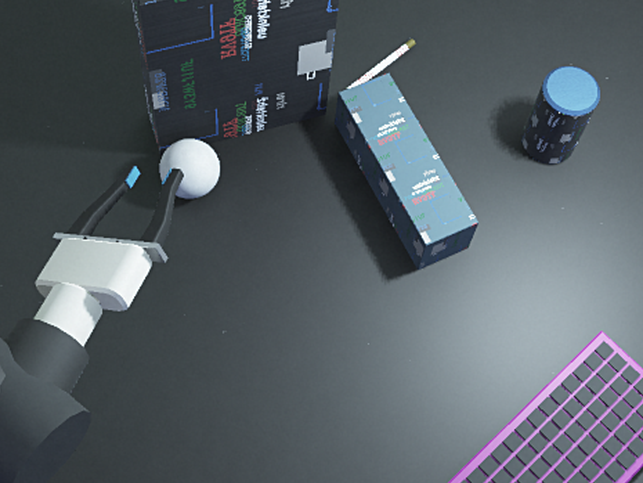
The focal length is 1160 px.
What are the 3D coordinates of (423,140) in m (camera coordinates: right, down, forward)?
(0.118, -0.116, 1.324)

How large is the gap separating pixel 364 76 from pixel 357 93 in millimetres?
90

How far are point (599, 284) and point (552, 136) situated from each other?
0.18 meters

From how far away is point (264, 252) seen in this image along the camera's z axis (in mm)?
1331

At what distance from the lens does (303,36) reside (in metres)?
1.24

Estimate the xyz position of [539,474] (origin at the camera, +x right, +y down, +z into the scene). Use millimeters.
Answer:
(230, 244, 1225)

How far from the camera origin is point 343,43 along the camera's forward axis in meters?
1.46

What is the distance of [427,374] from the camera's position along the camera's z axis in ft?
4.20

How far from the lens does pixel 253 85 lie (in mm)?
1298

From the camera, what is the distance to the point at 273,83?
51.51 inches

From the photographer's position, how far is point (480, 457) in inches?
48.49

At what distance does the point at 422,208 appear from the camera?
1288 millimetres

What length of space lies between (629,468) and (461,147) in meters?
0.42

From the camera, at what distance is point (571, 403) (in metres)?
1.26

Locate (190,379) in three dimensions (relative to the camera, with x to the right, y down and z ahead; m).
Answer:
(-0.143, 0.150, 1.264)
